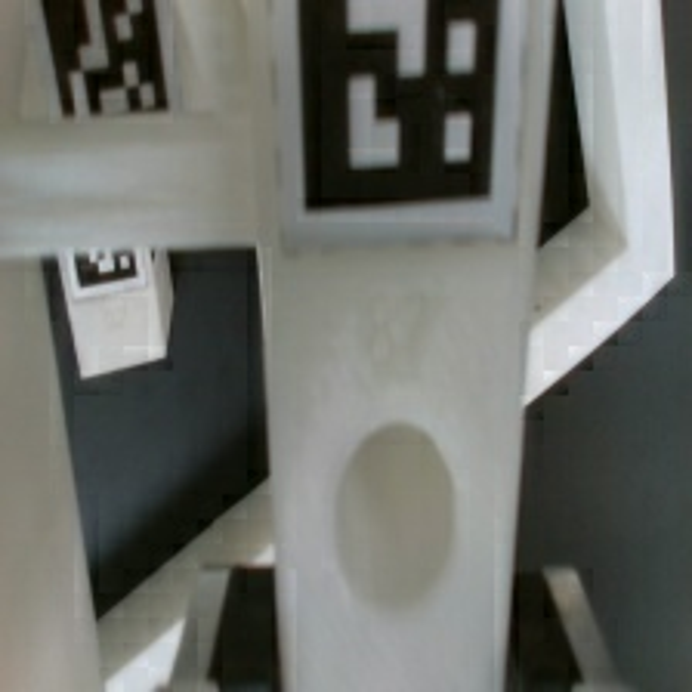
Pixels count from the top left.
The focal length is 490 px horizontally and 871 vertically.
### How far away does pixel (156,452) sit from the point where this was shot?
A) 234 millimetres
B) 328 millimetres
A

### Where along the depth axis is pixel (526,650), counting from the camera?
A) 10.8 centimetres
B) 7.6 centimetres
B

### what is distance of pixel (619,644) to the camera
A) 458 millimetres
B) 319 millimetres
B

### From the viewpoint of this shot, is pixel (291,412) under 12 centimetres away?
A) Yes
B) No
A

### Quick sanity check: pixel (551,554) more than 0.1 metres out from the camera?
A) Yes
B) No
A

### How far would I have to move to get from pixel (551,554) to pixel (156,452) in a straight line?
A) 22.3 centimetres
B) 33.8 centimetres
A

